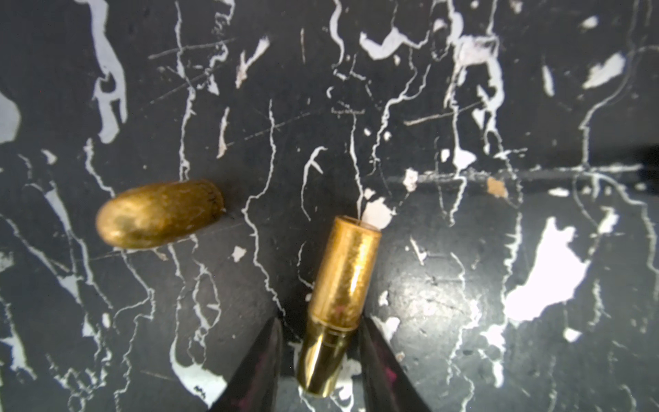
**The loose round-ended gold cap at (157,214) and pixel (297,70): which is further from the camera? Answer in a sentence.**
It would be pixel (297,70).

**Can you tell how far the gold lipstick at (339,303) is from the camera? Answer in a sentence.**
The depth is 3.1 inches.

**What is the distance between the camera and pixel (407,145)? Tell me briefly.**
Maybe 3.5 inches.

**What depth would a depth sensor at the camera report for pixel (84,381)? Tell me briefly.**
4.1 inches from the camera.

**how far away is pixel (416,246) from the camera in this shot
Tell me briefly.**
Maybe 3.6 inches.

